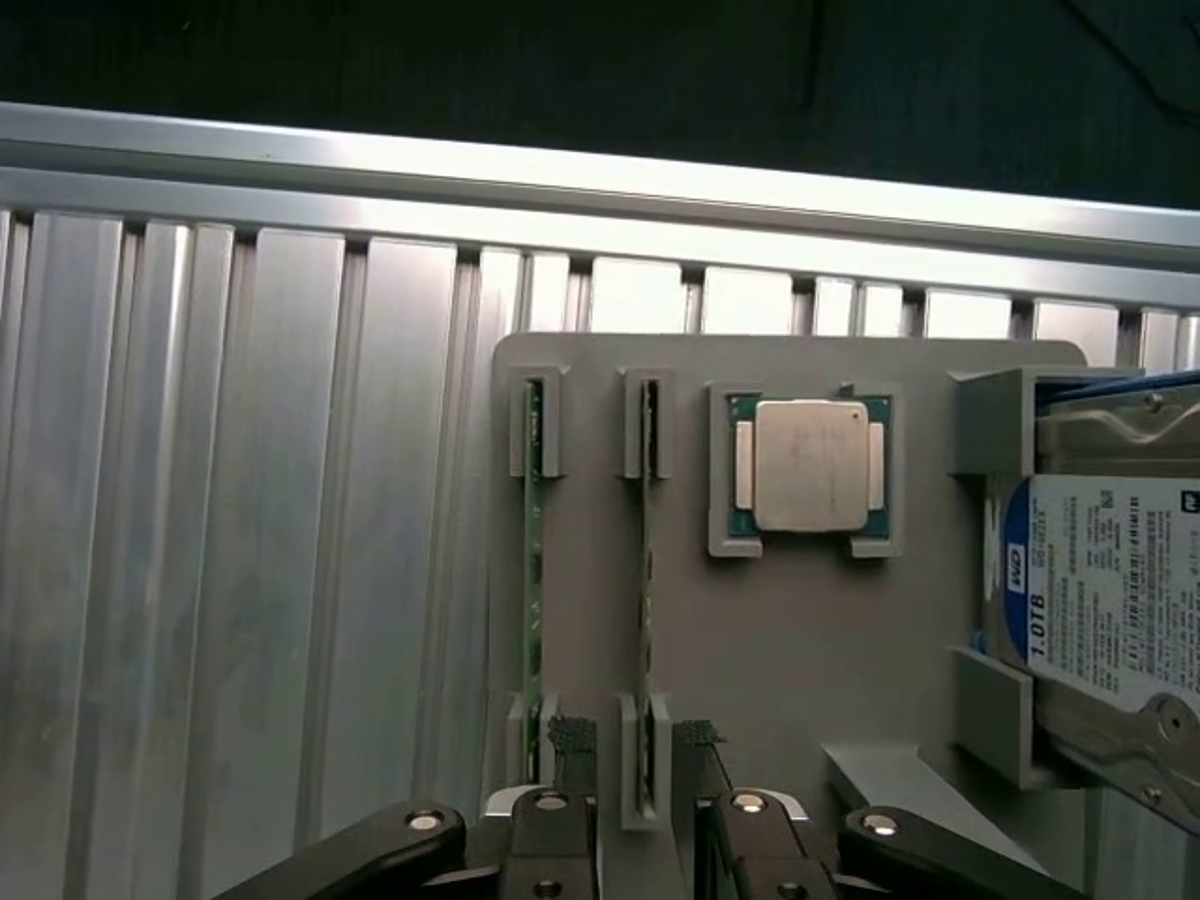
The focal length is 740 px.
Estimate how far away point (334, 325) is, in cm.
25.8
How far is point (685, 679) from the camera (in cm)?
25.2
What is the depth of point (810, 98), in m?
1.143
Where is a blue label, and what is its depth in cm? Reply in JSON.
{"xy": [1015, 548], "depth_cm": 23.0}
